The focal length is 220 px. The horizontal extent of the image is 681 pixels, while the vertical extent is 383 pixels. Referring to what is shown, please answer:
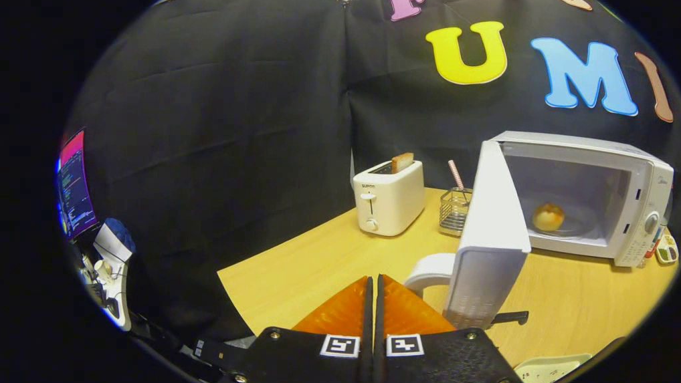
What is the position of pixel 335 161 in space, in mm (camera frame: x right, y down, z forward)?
(-26, -158, 1001)

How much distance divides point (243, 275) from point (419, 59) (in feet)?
3.28

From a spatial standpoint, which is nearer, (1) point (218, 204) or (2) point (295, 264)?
(2) point (295, 264)

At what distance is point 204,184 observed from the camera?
0.67 metres

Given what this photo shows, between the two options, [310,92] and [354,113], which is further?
[354,113]

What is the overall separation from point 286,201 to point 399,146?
0.54 metres

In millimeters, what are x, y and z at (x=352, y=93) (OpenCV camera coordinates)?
(38, -547, 969)

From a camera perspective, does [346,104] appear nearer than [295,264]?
No

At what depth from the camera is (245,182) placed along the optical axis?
0.77m

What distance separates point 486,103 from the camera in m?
0.56

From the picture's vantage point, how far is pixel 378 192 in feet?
1.58

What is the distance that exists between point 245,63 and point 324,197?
755mm

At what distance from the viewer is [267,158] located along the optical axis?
31.48 inches

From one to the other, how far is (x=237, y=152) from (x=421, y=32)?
89.2 cm

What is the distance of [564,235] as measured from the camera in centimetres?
24.0

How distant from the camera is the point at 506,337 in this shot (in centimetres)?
15.8

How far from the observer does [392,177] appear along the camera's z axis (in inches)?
18.91

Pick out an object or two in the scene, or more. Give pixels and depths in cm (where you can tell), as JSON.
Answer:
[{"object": "bun", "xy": [548, 216], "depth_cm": 27.2}, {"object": "table", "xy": [320, 257], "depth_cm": 49.8}, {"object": "door", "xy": [490, 236]}, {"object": "microwave", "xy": [587, 196]}, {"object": "toaster", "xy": [388, 198], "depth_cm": 47.8}, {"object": "wire holder", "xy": [454, 210]}]
